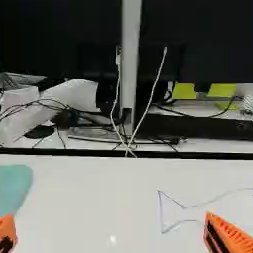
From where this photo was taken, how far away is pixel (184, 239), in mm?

About 371 millimeters

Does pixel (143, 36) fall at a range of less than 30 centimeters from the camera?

No

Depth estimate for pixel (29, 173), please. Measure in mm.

About 491 millimeters

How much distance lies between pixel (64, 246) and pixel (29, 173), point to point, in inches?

About 8.1 inches

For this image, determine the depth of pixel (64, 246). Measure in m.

About 0.342 meters

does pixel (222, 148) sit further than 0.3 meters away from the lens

Yes

